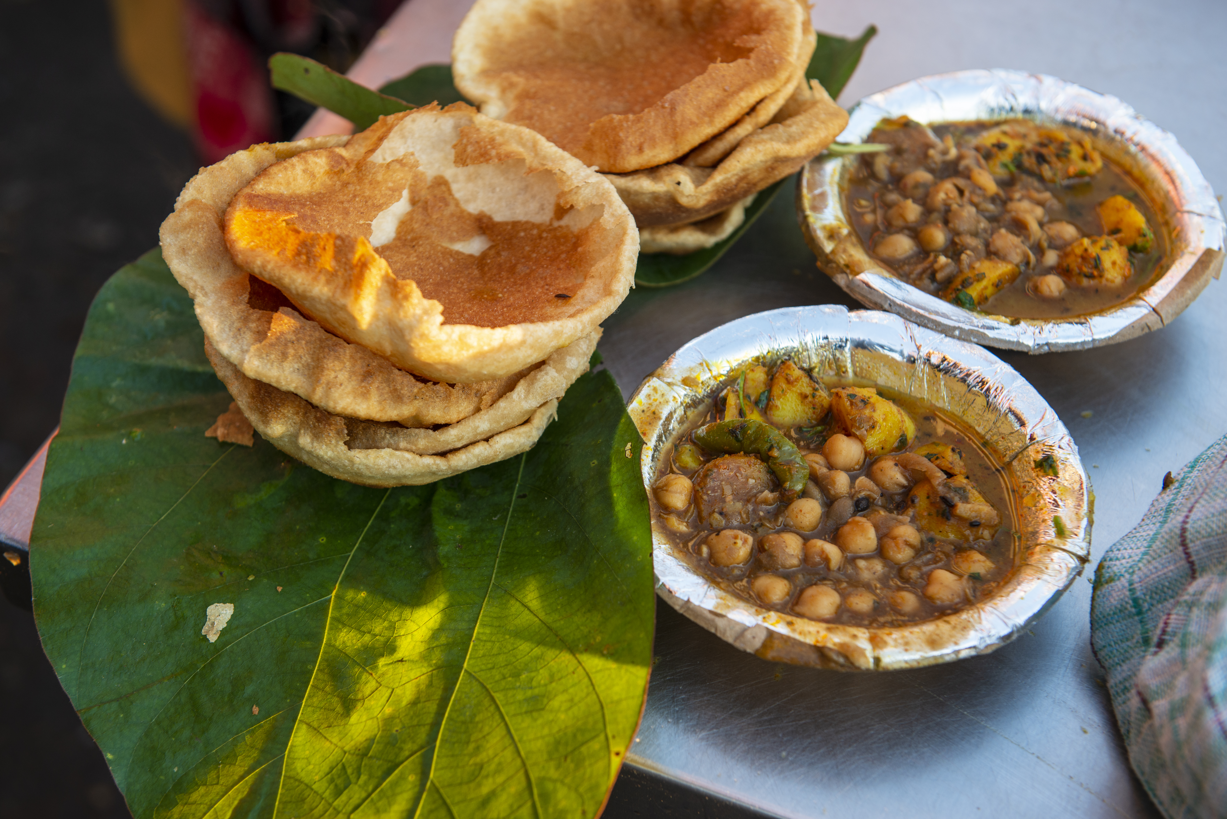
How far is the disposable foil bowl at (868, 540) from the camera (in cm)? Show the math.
Endpoints: (644, 485), (1087, 485)
Real span ≈ 12.9 cm
Span in the image = 1087 - 644 = 443 px
Focal length ≈ 2040 px
Distance from the camera = focal length * real span / span in the image = 2040 * 12.9 / 443 = 59.4 cm
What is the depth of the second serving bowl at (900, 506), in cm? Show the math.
Endpoints: (644, 485), (1087, 485)
Real span ≈ 12.9 cm
Span in the image = 1087 - 644 = 443 px
Distance from the camera = focal length * real span / span in the image = 2040 * 12.9 / 443 = 59.4 cm
